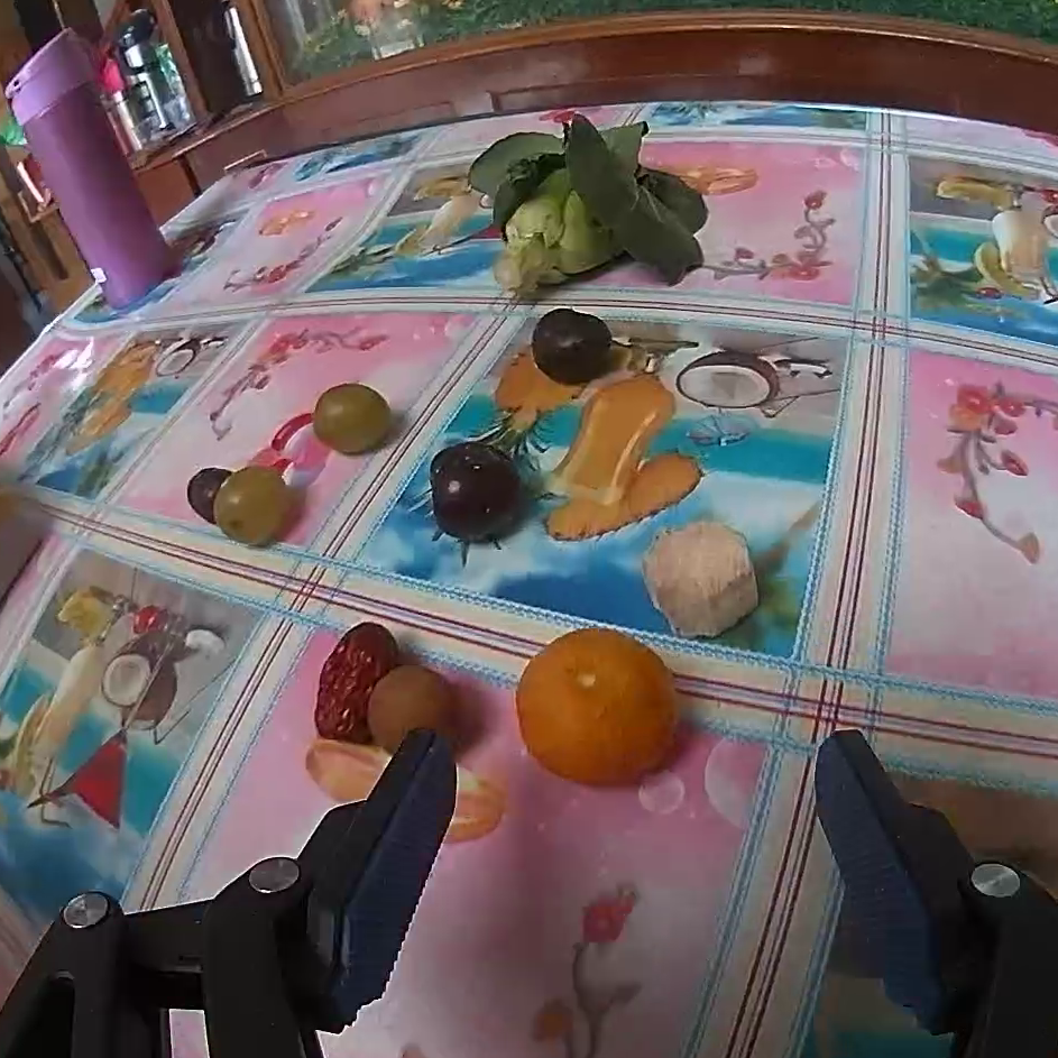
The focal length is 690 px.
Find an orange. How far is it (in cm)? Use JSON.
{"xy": [592, 700], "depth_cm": 12.6}
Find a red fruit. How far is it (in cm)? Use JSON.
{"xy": [362, 654], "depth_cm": 15.0}
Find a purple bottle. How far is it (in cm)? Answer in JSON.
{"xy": [126, 259], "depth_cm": 36.3}
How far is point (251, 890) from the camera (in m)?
0.069
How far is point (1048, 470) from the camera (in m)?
0.176
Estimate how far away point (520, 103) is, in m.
1.008
